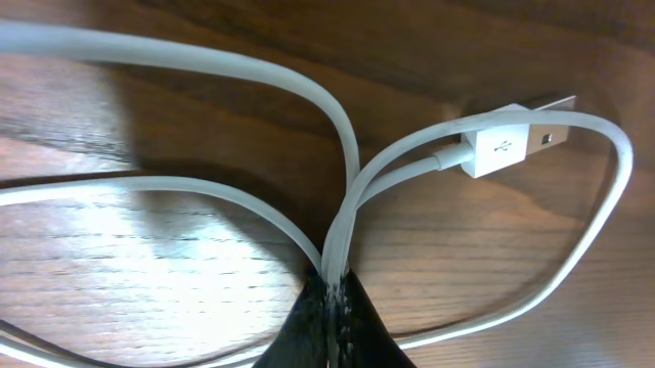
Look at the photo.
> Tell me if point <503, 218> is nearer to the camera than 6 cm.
no
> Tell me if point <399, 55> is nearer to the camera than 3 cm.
no
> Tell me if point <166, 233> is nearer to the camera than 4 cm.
no
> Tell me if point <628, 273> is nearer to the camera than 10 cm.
no
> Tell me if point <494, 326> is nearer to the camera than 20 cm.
yes
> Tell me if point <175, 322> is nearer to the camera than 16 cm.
yes
